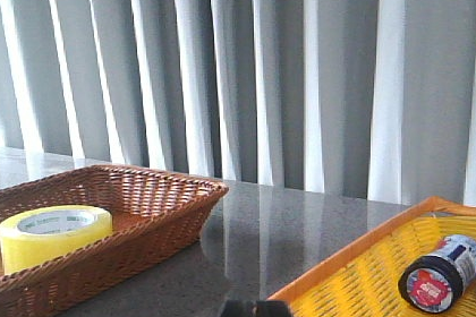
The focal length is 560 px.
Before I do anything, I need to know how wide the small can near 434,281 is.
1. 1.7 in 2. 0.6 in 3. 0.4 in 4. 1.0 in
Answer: 1. 1.7 in
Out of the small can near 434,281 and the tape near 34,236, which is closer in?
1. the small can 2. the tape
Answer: 1. the small can
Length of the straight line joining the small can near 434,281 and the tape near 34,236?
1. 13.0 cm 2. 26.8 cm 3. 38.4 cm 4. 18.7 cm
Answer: 3. 38.4 cm
